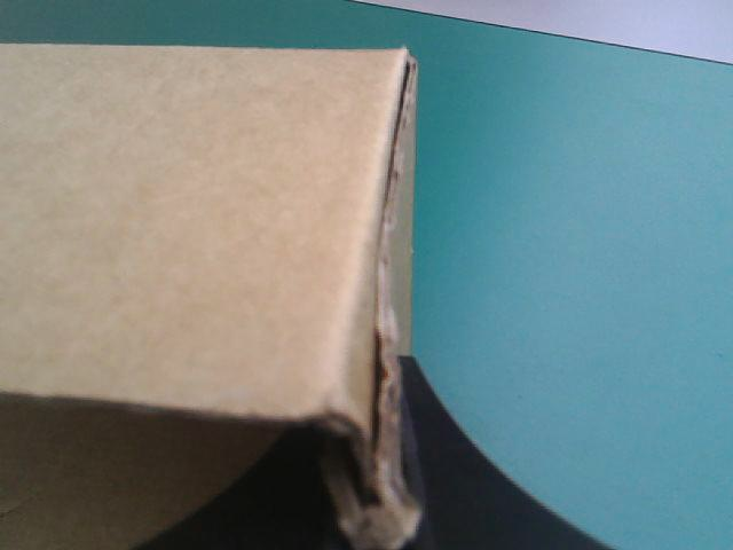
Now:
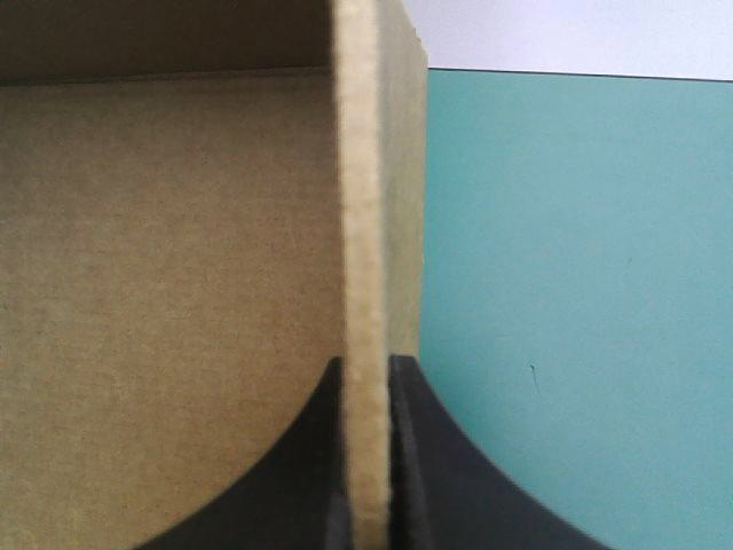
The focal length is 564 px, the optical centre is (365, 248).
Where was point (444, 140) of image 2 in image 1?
[594, 100]
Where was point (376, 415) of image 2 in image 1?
moved
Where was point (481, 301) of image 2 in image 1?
[634, 260]
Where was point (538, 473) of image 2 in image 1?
[704, 463]
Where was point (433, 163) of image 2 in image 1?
[579, 119]
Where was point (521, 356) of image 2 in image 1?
[685, 326]
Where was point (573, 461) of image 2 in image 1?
out of view
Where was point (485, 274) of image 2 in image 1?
[639, 233]
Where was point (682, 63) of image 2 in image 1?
out of view
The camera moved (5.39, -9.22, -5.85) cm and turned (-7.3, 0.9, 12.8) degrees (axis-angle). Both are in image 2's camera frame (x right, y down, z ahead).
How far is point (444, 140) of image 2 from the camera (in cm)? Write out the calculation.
Match in image 1: (594, 100)
Lens distortion: small
With the camera's turn undone = (594, 100) rotated by (7.3, -0.9, -12.8) degrees = (546, -27)
Disparity in y = -27 - 140 = -167 px
Pixels from centre = -27 - 248 = -275 px
Depth = (focal length × move down - pixels from centre × move ahead) / disparity = (564 × (-9.22) - (-275) × (-5.85)) / (-167) = (-5200.08 - 1608.75) / (-167) = -6808.83 / (-167) = 40.8 cm
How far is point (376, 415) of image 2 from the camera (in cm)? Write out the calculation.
Match in image 1: it moved, so can't triangulate
Estimated depth ≈ 7.3 cm
